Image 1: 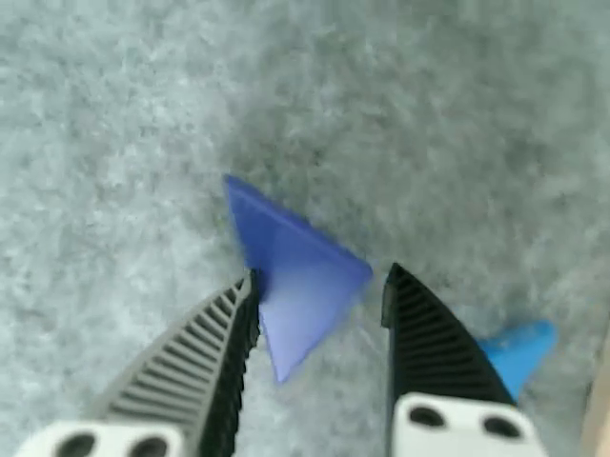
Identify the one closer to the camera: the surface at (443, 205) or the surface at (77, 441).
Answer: The nearer one is the surface at (77, 441).
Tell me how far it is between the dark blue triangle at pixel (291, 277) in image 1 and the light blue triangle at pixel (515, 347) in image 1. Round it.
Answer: It's about 7 cm.
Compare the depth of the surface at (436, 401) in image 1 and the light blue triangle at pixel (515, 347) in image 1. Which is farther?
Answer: The light blue triangle at pixel (515, 347) in image 1, by depth.
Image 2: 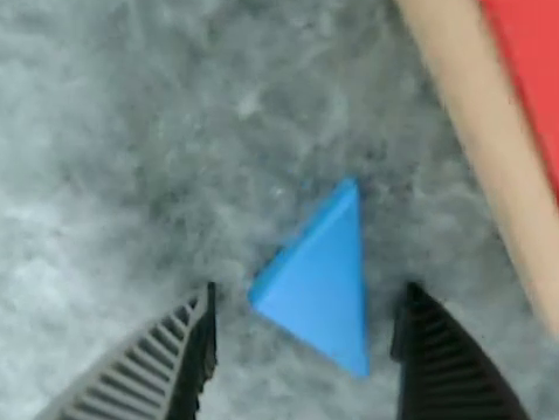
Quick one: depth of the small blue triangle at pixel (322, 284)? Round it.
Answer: 11 cm or so.
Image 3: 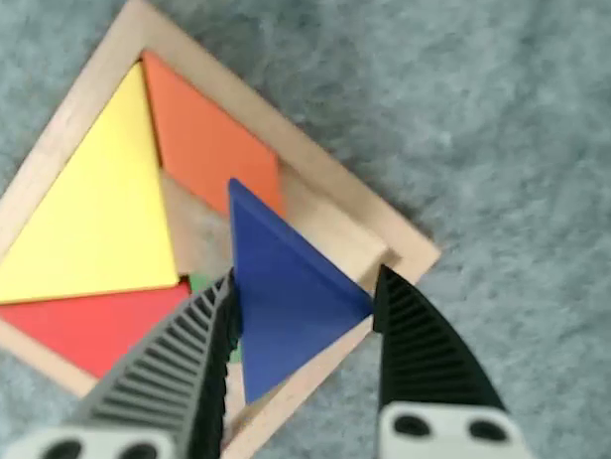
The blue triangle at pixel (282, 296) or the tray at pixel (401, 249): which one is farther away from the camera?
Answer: It's the tray.
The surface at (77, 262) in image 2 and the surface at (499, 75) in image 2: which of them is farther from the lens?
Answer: The surface at (77, 262) in image 2 is more distant.
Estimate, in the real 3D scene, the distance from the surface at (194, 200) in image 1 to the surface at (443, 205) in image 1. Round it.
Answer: Somewhere around 7 cm.
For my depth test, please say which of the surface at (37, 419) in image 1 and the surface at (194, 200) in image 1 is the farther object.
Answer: The farther one is the surface at (37, 419) in image 1.
